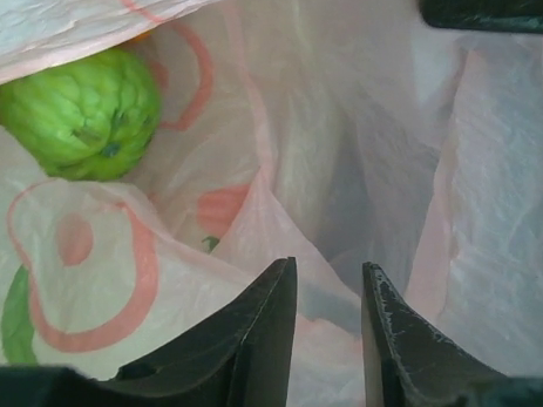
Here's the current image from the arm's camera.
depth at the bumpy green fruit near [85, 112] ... 24.9 cm
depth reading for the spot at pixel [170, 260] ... 25.0 cm
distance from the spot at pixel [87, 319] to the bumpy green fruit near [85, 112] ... 9.4 cm
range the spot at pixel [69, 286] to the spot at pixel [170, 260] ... 4.4 cm
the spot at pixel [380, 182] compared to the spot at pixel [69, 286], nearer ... the spot at pixel [69, 286]
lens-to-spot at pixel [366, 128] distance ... 32.4 cm
